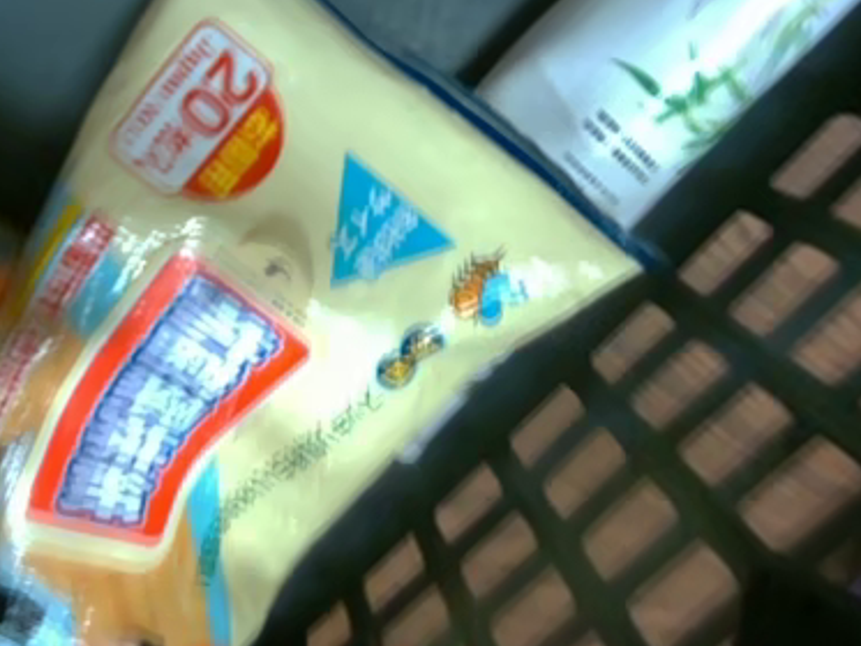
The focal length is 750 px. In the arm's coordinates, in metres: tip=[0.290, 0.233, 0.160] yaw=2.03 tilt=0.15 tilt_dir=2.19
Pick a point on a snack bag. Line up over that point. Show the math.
Snack bag: at (308, 252)
Going straight down, the gripper lands at: (269, 295)
Offset right in the picture ≈ 0.009 m
Offset up in the picture ≈ 0.011 m
Picture right, in the arm's axes = (cos(yaw), sin(yaw)) = (cos(2.03), sin(2.03)) = (-0.443, 0.896)
Picture up, in the arm's axes = (-sin(yaw), cos(yaw)) = (-0.896, -0.443)
Move = offset right * picture right + offset up * picture up = 0.009 * (-0.443, 0.896) + 0.011 * (-0.896, -0.443) = (-0.014, 0.003) m
Target = tip + move = (0.290, 0.233) + (-0.014, 0.003) = (0.276, 0.236) m
Distance to move = sqrt((-0.014)^2 + 0.003^2) = 0.014 m
Lined up already (within 0.02 m)? 0.014 < 0.02, so yes
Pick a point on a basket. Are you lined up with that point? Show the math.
Basket: at (774, 395)
Going straight down, the gripper lands at: (269, 295)
Offset right in the picture ≈ 0.122 m
Offset up in the picture ≈ -0.021 m
Picture right, in the arm's axes = (cos(yaw), sin(yaw)) = (cos(2.03), sin(2.03)) = (-0.443, 0.896)
Picture up, in the arm's axes = (-sin(yaw), cos(yaw)) = (-0.896, -0.443)
Move = offset right * picture right + offset up * picture up = 0.122 * (-0.443, 0.896) + (-0.021) * (-0.896, -0.443) = (-0.035, 0.119) m
Target = tip + move = (0.290, 0.233) + (-0.035, 0.119) = (0.255, 0.352) m
Distance to move = sqrt((-0.035)^2 + 0.119^2) = 0.124 m
Lined up (within 0.02 m)? 0.124 >= 0.02, so no
